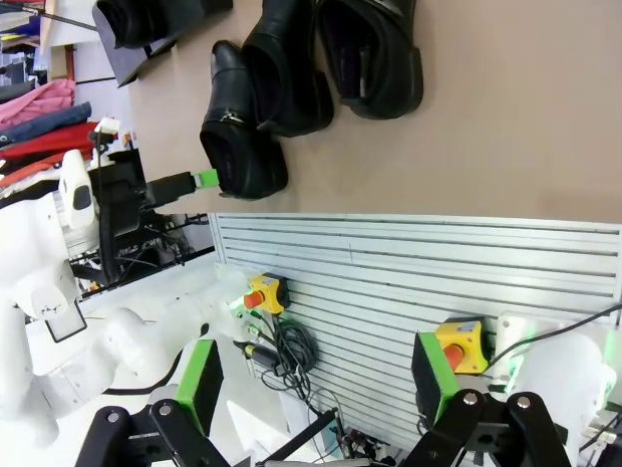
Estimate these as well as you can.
Not the pixel distance, the real one: how far is the spot at pixel (396, 92) from the spot at pixel (555, 141)? In cm, please. No need to be exact.
Answer: 16 cm.
Figure out whether the spot at pixel (569, 365) or the spot at pixel (396, 92) is nearer the camera.
Answer: The spot at pixel (396, 92).
Say how far the spot at pixel (517, 295) is from the spot at pixel (569, 365). In cm, please. No need to be exact.
Answer: 14 cm.
How far from the camera would you say the spot at pixel (555, 141) is? In cm, please. No need to be exact.
Answer: 29 cm.
Find the real distance, not the image one, between the spot at pixel (17, 100) and the spot at pixel (567, 328). In cm, please. No need to be exact.
Answer: 242 cm.
I need to know which of the spot at pixel (17, 100) and the spot at pixel (472, 408) is farther from the camera.
Answer: The spot at pixel (17, 100).
From the viewpoint of this shot, is the spot at pixel (567, 328) under 96 cm away?
Answer: Yes.
